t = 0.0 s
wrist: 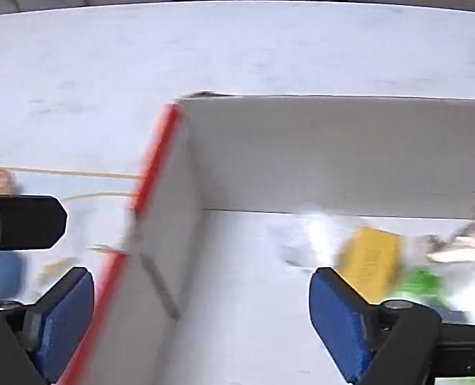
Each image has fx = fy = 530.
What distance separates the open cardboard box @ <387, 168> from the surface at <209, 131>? About 124 millimeters
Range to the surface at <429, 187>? About 359 millimeters
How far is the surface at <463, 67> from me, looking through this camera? About 495 millimeters
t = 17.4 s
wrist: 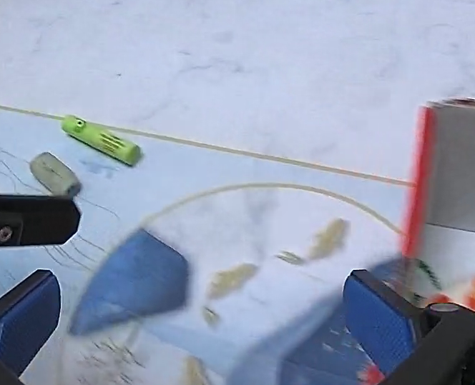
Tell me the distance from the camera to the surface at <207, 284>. About 347 millimeters
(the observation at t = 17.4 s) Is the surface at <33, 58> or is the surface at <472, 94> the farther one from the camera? The surface at <33, 58>
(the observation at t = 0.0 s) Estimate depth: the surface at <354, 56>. About 529 millimeters
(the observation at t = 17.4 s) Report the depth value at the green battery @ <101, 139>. About 417 millimeters
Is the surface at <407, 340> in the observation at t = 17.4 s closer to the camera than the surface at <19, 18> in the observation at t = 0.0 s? Yes
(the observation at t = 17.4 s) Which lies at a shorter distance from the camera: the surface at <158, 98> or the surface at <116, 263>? The surface at <116, 263>
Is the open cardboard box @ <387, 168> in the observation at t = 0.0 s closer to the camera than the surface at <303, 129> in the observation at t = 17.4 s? Yes
